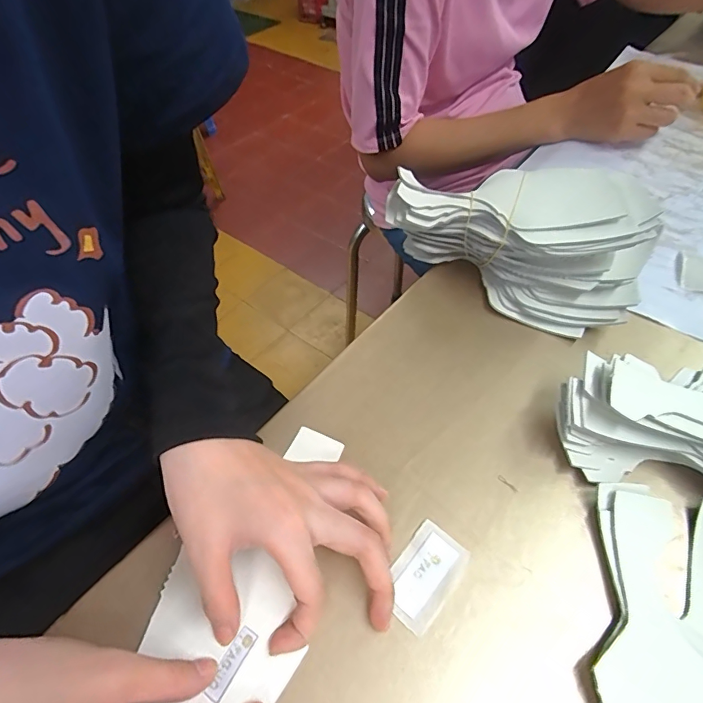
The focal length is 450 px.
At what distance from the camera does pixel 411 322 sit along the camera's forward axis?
0.388 meters

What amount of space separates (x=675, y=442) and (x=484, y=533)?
132mm

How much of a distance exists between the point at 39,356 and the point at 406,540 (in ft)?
0.767

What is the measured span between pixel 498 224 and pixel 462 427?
0.552 ft

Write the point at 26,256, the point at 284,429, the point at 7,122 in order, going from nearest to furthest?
1. the point at 7,122
2. the point at 26,256
3. the point at 284,429

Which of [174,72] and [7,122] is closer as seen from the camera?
[7,122]

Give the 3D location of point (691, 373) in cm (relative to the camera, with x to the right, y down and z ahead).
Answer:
(23.8, 1.6, 31.1)

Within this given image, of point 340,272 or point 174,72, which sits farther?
point 340,272

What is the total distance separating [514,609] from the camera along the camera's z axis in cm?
25.4

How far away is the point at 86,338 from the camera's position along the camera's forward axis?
0.793 feet

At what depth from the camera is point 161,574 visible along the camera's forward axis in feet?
0.908

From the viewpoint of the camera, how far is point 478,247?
379 mm

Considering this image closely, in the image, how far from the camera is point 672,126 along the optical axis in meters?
0.527

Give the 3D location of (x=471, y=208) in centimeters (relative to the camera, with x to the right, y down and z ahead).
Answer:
(10.4, -12.3, 38.3)

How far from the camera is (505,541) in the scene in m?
0.276

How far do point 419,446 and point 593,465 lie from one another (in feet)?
0.372

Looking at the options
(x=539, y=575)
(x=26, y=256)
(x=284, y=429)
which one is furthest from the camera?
(x=284, y=429)

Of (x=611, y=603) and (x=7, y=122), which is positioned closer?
(x=7, y=122)

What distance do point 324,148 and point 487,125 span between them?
1384 millimetres

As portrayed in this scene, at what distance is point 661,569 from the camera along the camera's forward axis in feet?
0.845

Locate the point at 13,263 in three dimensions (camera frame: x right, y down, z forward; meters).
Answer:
(-0.157, -0.041, 0.206)

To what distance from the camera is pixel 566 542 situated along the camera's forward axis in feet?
0.896

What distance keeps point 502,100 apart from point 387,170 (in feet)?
0.737
